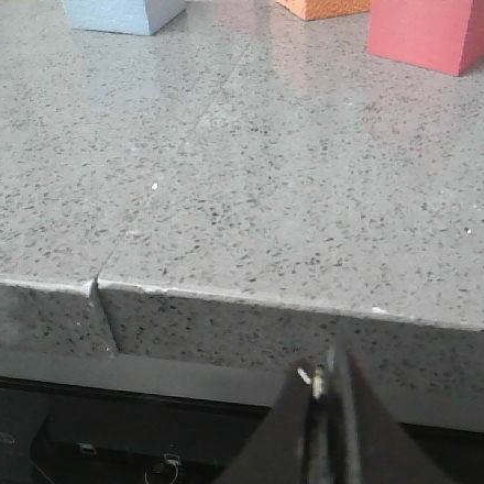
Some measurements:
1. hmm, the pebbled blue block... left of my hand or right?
left
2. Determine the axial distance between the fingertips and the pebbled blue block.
28.5 centimetres
